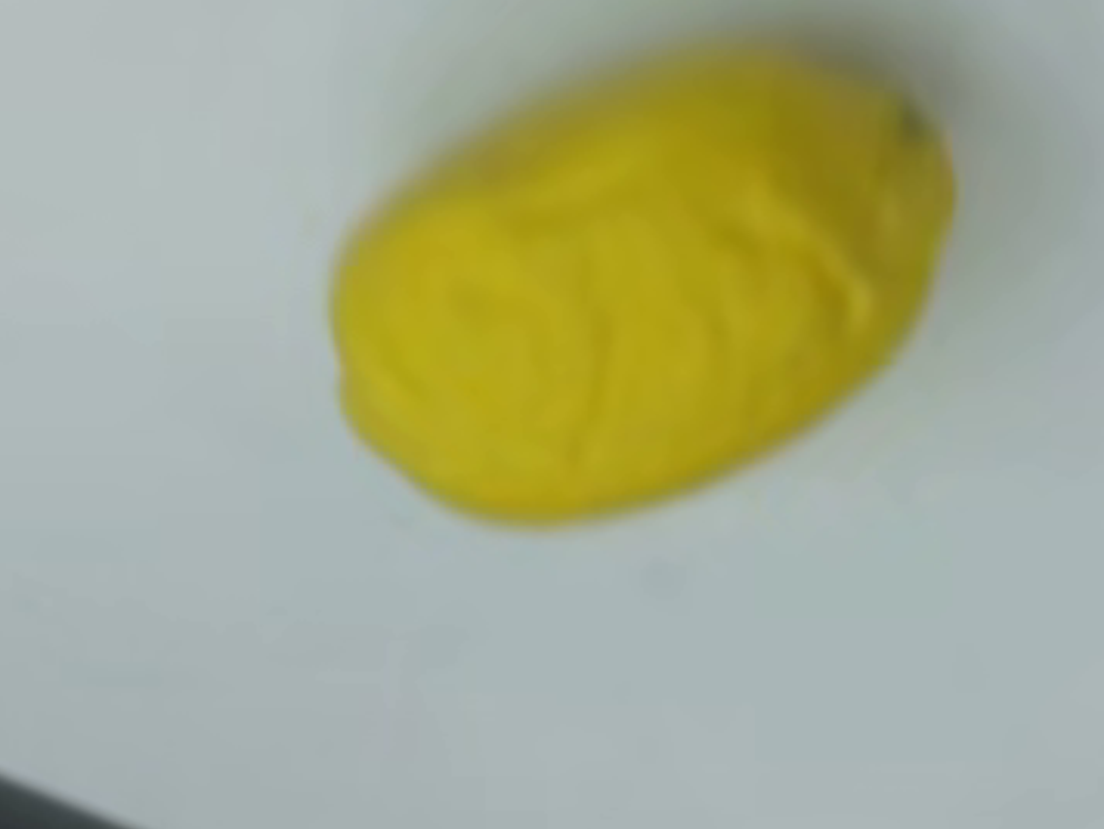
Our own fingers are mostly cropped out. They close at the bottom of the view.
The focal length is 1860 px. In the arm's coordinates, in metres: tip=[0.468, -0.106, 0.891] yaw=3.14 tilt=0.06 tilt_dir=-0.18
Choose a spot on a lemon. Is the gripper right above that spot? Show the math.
Lemon: pixel (641, 286)
Going straight down, the gripper lands at: (642, 267)
Gap right in the image ≈ 0.000 m
Gap up in the image ≈ -0.002 m
Image right, in the arm's axes = (cos(yaw), sin(yaw)) = (cos(3.14), sin(3.14)) = (-1.000, 0.002)
Image up, in the arm's axes = (-sin(yaw), cos(yaw)) = (-0.002, -1.000)
Move = gap right * image right + gap up * image up = 0.000 * (-1.000, 0.002) + (-0.002) * (-0.002, -1.000) = (0.000, 0.002) m
Target = tip + move = (0.468, -0.106) + (0.000, 0.002) = (0.468, -0.104) m
Distance to move = sqrt(0.000^2 + 0.002^2) = 0.002 m
Lined up (within 0.02 m)? 0.002 < 0.02, so yes
